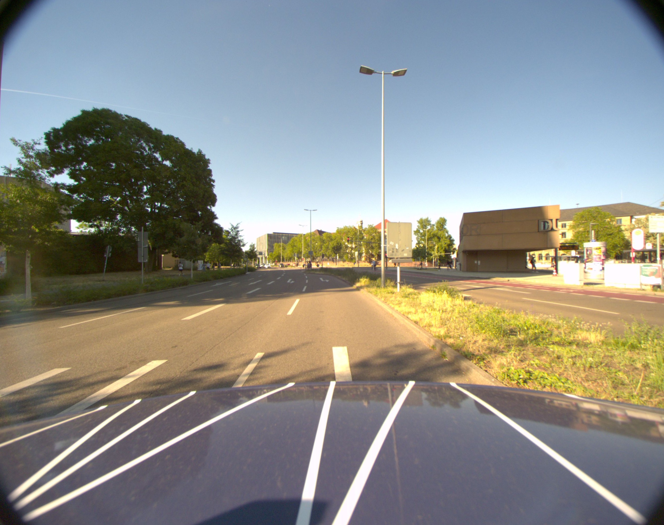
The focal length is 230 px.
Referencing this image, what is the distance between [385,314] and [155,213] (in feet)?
101

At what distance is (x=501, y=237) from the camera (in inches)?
1085

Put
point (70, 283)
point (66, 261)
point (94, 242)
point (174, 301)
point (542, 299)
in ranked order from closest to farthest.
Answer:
1. point (542, 299)
2. point (174, 301)
3. point (70, 283)
4. point (66, 261)
5. point (94, 242)

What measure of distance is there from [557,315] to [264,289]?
14.1m

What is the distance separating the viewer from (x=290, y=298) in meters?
11.0

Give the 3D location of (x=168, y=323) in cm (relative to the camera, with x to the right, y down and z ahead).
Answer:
(-490, 174, 693)

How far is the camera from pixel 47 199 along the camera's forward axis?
840 cm

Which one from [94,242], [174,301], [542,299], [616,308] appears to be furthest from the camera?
[94,242]

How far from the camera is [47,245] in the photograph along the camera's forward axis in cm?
895

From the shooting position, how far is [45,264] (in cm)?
2607

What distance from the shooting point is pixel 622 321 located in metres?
6.31

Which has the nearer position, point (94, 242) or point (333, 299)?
point (333, 299)

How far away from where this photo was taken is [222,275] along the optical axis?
83.4 ft

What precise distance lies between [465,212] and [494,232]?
13.1 feet

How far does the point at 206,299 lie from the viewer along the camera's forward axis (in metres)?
11.7

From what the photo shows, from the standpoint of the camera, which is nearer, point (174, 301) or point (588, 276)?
point (174, 301)

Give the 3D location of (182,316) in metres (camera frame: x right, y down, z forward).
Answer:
(-5.10, 1.74, 7.89)

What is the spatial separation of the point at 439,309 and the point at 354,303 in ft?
10.1

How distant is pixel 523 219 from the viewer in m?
26.6

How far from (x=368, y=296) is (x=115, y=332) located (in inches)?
331

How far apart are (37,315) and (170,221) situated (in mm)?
18984

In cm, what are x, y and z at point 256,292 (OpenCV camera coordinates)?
(-469, 164, 1428)

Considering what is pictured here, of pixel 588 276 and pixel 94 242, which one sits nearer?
pixel 588 276
